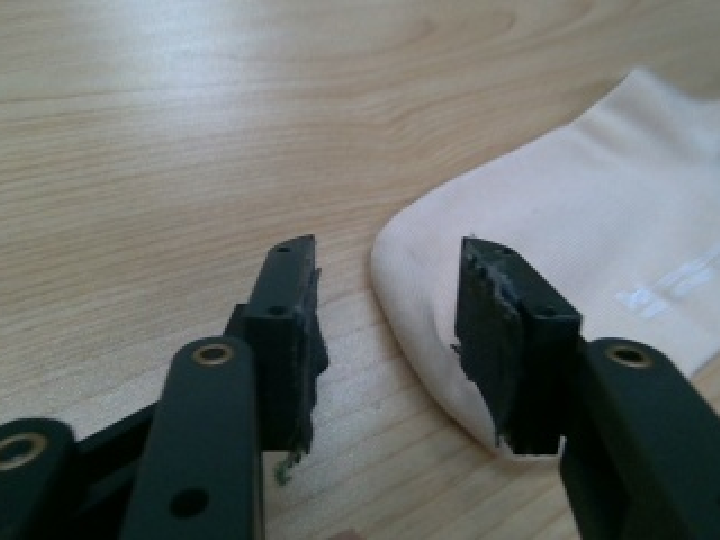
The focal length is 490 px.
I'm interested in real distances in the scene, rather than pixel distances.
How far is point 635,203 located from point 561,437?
4.31 inches

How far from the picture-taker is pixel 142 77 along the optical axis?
14.6 cm

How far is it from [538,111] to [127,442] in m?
0.172

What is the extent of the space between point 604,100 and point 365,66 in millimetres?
93

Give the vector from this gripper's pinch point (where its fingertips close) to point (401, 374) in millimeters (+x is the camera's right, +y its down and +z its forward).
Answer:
(5, 17, 1)

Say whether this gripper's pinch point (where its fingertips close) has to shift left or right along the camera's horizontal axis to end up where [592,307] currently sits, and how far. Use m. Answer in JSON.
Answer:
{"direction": "right", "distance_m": 0.053}

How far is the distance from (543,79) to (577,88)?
14 millimetres

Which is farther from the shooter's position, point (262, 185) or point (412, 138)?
point (412, 138)

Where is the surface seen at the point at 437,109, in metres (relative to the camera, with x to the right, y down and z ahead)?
(0.026, -0.055, 0.169)

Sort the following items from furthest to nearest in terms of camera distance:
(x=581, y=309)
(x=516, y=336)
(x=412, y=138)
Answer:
(x=412, y=138) > (x=581, y=309) > (x=516, y=336)

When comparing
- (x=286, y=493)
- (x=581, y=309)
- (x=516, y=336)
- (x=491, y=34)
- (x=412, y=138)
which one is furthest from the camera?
(x=491, y=34)

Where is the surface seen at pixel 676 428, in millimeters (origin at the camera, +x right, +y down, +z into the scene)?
(36, 18, 57)

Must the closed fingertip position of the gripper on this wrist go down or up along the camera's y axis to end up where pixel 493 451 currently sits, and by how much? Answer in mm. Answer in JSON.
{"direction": "down", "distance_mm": 33}

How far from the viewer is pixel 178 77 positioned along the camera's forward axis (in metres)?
0.149

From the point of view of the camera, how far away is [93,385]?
0.098 metres

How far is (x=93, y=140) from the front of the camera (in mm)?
130

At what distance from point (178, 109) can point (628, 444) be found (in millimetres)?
138

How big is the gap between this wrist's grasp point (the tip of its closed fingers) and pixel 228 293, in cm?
3.6

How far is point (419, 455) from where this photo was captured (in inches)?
4.17

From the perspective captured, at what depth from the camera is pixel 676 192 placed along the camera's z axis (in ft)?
0.549

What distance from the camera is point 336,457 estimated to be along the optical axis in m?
0.102

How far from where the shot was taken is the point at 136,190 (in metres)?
0.125

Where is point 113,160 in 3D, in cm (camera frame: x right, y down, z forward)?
(-6.6, -2.9, 12.8)

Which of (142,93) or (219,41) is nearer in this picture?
(142,93)

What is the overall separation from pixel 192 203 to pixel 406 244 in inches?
2.23

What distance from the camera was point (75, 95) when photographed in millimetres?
136

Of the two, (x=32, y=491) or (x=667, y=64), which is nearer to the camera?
(x=32, y=491)
